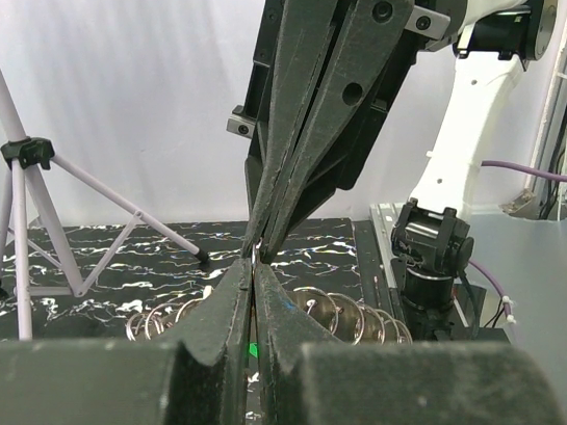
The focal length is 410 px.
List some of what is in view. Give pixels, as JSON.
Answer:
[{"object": "green-headed plastic key", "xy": [252, 349]}]

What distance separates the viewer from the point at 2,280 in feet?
2.254

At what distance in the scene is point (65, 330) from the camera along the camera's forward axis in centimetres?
56.6

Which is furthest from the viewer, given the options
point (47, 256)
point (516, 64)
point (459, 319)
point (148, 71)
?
point (148, 71)

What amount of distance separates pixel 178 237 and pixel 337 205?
33.3 cm

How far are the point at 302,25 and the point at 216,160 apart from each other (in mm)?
643

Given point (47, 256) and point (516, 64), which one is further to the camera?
point (47, 256)

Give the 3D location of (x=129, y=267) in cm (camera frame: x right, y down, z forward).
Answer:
(-27.2, 9.7, 70.1)

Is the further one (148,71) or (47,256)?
(148,71)

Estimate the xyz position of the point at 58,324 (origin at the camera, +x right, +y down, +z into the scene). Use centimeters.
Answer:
(-33.3, 16.7, 57.8)

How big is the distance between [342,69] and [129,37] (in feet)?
2.094

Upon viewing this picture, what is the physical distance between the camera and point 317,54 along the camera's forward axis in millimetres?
164

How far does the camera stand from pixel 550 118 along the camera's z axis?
2.328ft

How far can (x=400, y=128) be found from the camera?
29.80 inches

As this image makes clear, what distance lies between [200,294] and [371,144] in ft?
1.563

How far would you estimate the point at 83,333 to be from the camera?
22.02 inches

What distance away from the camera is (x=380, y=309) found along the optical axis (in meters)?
0.571

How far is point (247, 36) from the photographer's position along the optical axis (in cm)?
67.4
